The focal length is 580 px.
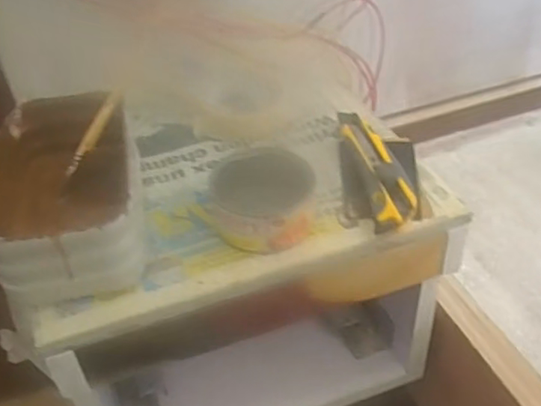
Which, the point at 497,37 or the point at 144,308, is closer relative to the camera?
the point at 144,308

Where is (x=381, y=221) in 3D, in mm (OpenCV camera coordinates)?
(86, 14, 458)

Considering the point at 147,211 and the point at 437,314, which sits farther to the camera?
the point at 437,314

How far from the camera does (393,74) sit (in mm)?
849

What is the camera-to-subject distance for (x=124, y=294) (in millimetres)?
434

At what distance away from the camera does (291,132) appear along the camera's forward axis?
58.4 centimetres

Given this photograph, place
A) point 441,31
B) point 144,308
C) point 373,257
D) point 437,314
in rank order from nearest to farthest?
point 144,308
point 373,257
point 437,314
point 441,31

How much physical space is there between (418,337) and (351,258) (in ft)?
0.65

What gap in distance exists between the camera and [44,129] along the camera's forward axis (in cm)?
52.1

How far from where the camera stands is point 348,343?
67.9cm

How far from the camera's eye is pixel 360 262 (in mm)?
475

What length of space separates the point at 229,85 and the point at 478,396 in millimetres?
413

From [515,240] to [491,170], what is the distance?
143mm

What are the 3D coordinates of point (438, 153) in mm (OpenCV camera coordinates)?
(255, -75, 900)

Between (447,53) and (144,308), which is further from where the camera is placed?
(447,53)

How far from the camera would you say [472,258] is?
0.72m

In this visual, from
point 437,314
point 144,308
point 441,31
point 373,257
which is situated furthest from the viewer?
point 441,31

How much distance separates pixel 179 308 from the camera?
0.43 meters

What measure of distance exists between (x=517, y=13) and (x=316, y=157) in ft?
1.57

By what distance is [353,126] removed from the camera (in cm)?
56.5

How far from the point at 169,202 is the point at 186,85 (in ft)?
0.59

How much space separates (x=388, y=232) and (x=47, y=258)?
0.834 ft

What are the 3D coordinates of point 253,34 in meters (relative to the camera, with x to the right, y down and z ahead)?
(-0.019, -0.185, 0.642)
